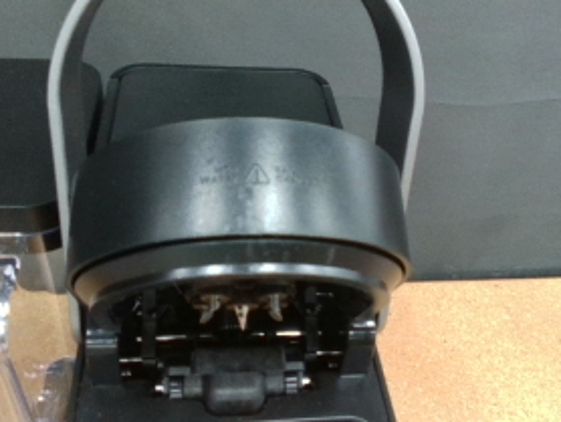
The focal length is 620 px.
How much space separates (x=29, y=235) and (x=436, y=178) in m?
0.433

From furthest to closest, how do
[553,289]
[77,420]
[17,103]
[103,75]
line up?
1. [553,289]
2. [103,75]
3. [17,103]
4. [77,420]

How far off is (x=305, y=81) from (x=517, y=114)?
314 millimetres

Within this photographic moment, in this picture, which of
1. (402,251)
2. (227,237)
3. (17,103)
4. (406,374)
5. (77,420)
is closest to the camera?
(227,237)

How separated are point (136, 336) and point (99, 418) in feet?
0.113

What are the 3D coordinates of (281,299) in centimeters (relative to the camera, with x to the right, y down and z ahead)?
(0.0, 2.8, 19.4)

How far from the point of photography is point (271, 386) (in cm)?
23.4

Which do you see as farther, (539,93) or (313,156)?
(539,93)

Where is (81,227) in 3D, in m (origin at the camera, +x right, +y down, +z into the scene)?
(-0.055, 0.004, 0.173)

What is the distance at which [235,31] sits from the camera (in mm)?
480

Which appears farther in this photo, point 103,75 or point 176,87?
point 103,75

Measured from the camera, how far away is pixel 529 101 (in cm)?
57.3

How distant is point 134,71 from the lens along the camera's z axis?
33.2 centimetres

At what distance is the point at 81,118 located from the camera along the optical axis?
0.213 m

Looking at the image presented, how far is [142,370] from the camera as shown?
244mm

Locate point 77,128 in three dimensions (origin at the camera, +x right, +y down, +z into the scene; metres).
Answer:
(-0.069, -0.028, 0.210)

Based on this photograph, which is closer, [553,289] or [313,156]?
[313,156]

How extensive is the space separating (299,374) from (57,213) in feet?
0.390

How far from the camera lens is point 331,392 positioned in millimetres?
239

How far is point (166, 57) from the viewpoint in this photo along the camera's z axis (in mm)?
478

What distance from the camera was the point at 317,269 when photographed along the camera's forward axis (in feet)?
0.522

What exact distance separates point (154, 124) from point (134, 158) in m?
0.140

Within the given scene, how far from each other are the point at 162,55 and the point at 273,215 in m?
0.356
